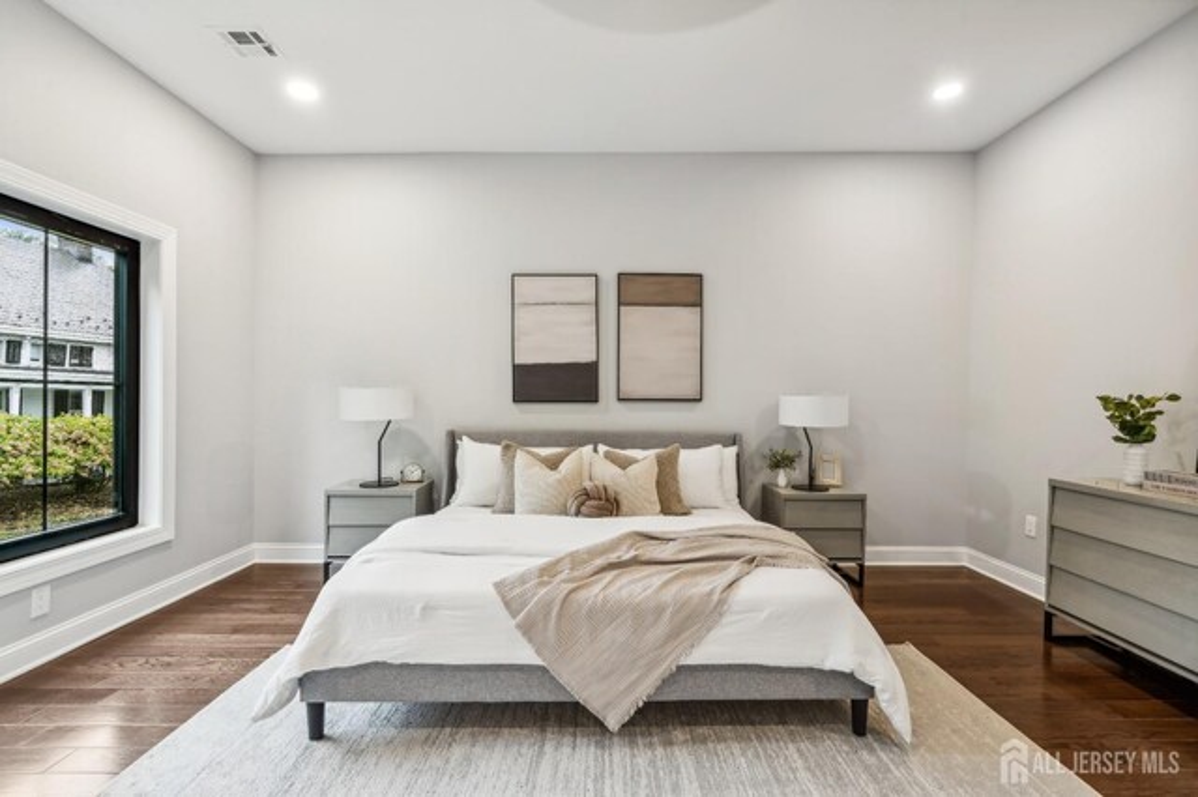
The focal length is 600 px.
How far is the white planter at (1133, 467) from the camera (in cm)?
275.4
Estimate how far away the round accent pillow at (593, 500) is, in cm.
335.7
